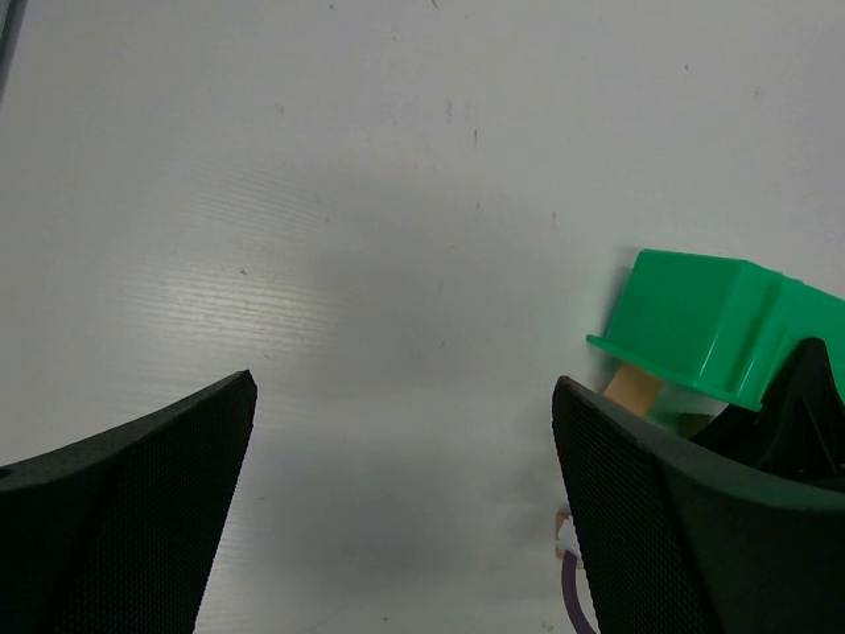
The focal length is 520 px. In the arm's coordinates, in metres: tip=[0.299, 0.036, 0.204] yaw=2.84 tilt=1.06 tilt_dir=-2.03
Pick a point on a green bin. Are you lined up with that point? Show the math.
Green bin: pixel (710, 324)
Going straight down, the gripper lands at: (330, 392)
Gap right in the picture ≈ 0.208 m
Gap up in the picture ≈ 0.042 m
Picture right, in the arm's axes = (cos(yaw), sin(yaw)) = (cos(2.84), sin(2.84)) = (-0.955, 0.297)
Picture up, in the arm's axes = (-sin(yaw), cos(yaw)) = (-0.297, -0.955)
Move = gap right × picture right + gap up × picture up = 0.208 × (-0.955, 0.297) + 0.042 × (-0.297, -0.955) = (-0.211, 0.022) m
Goal = tip + move = (0.299, 0.036) + (-0.211, 0.022) = (0.088, 0.058) m
Distance to move = √((-0.211)² + 0.022²) = 0.212 m
Lined up (within 0.02 m)? 0.212 ≥ 0.02, so no
